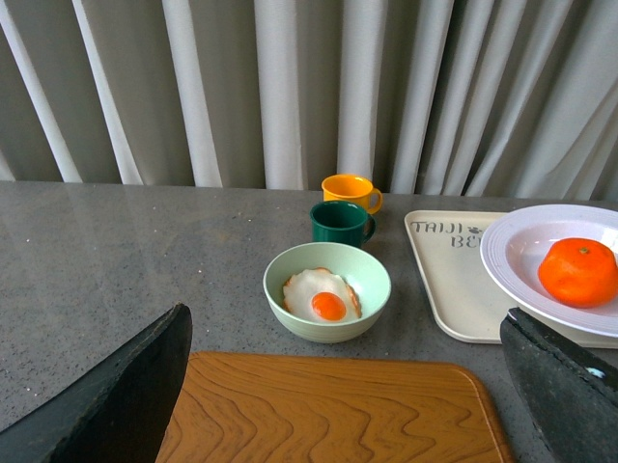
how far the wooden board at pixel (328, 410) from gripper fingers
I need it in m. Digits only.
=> 0.244
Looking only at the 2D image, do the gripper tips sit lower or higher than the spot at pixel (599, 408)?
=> higher
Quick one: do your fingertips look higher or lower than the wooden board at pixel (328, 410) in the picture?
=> higher
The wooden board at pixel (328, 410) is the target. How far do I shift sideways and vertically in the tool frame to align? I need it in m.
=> right 0.008, then down 0.210
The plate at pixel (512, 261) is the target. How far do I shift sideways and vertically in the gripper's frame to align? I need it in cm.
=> right 24.4, then down 19.5
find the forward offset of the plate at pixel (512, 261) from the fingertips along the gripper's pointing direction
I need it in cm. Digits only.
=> 31.8
